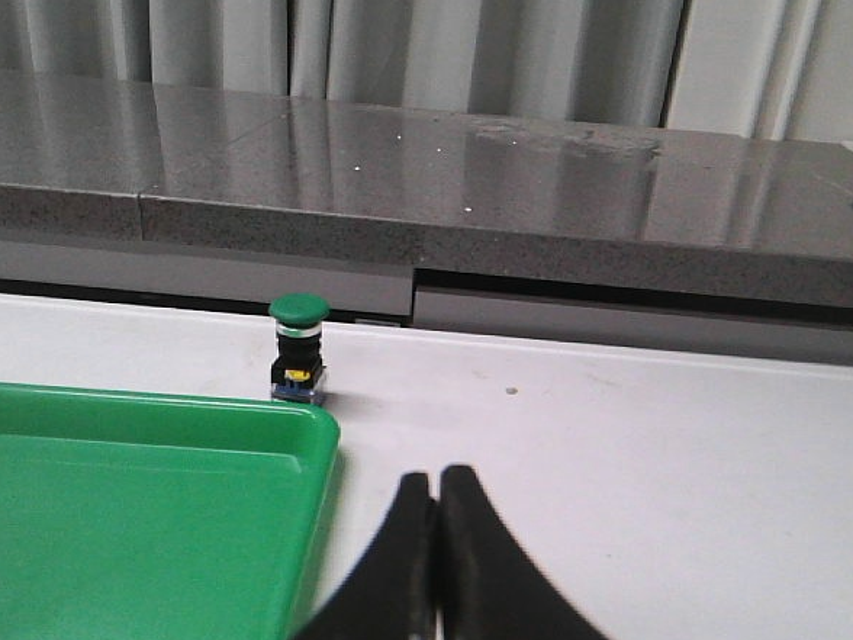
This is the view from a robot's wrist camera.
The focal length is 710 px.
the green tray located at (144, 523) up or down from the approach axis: Down
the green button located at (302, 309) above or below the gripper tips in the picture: Above
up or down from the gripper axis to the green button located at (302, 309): Down
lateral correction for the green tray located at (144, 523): Left
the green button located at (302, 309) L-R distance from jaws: Left by 87 mm
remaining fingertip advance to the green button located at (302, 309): 343 mm
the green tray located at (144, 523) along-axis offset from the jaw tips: 228 mm
